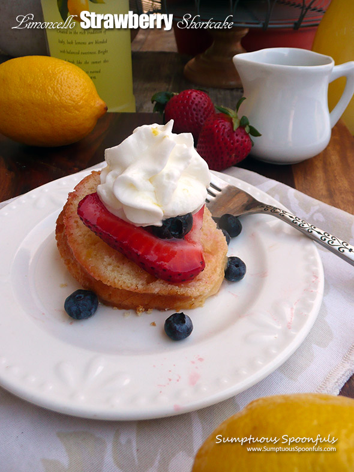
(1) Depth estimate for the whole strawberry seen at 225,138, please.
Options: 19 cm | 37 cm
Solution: 37 cm
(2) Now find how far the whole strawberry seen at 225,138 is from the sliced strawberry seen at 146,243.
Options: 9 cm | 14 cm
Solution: 14 cm
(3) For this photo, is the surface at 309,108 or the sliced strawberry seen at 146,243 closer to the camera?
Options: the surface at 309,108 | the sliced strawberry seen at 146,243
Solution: the sliced strawberry seen at 146,243
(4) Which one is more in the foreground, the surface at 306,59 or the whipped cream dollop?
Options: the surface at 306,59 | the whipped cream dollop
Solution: the whipped cream dollop
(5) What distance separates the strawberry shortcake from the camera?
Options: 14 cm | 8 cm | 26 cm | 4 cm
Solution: 26 cm
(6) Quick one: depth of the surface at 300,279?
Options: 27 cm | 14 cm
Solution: 27 cm
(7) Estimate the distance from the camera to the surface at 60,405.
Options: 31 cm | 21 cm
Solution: 21 cm
